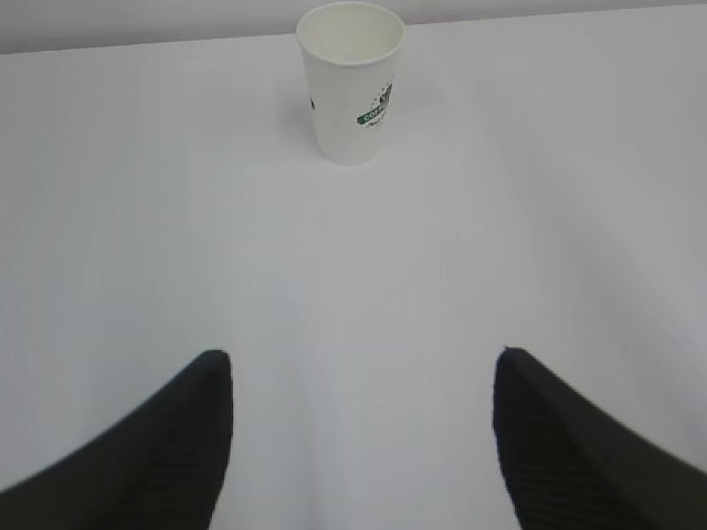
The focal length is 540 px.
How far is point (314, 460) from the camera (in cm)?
33.9
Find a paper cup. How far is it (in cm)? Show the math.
Pixel: (349, 39)
Edges: (306, 73), (390, 91)
Span in pixels = sqrt((390 - 306)**2 + (91 - 73)**2) = 86 px
Physical span ~ 7.1 cm
Depth = focal length * physical span / span in pixels = 540 * 7.1 / 86 = 44.6 cm
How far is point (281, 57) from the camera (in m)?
0.601
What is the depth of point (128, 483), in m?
0.072
